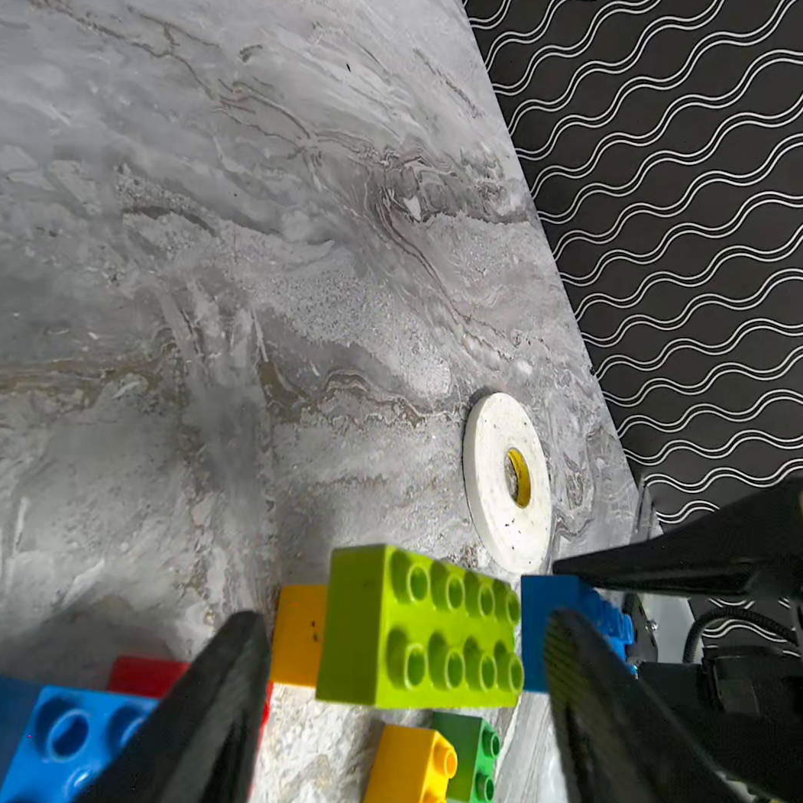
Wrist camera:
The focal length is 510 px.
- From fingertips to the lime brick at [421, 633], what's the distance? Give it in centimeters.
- ~3.4 cm
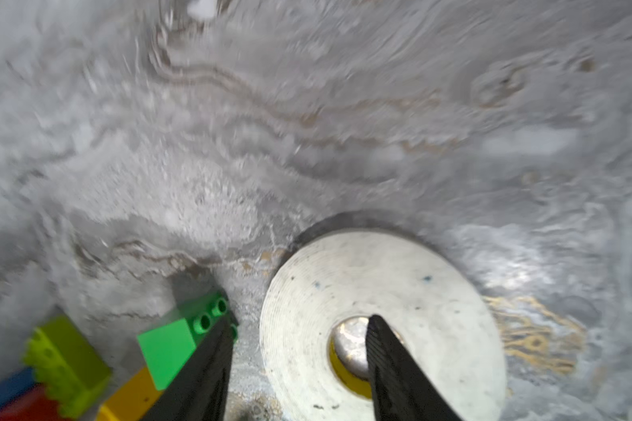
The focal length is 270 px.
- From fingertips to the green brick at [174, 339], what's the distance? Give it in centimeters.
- ~9.2 cm
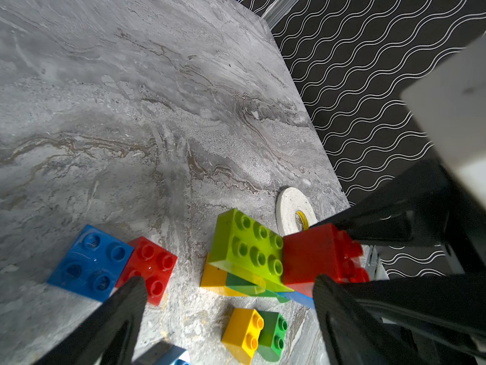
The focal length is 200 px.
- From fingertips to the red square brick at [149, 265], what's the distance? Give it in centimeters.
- ~7.2 cm
